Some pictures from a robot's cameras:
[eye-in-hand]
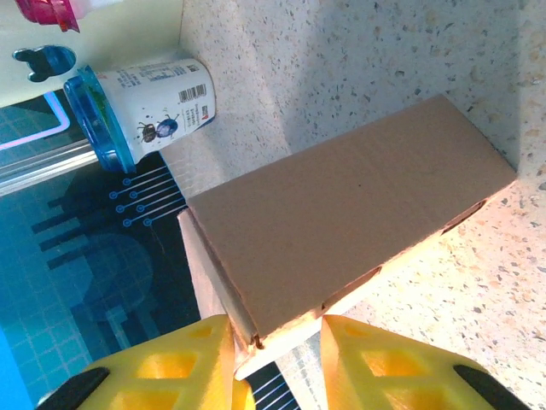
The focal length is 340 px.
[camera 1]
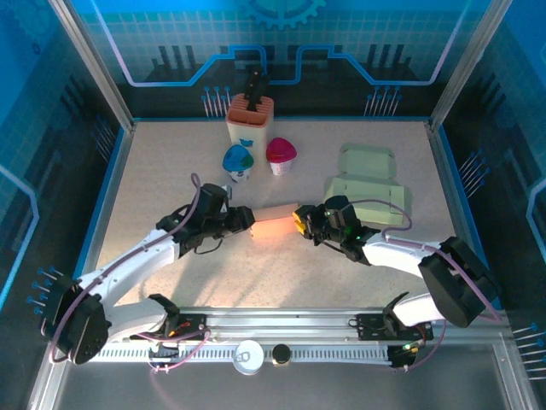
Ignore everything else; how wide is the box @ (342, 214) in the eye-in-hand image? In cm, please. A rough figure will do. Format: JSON {"answer_cm": 4}
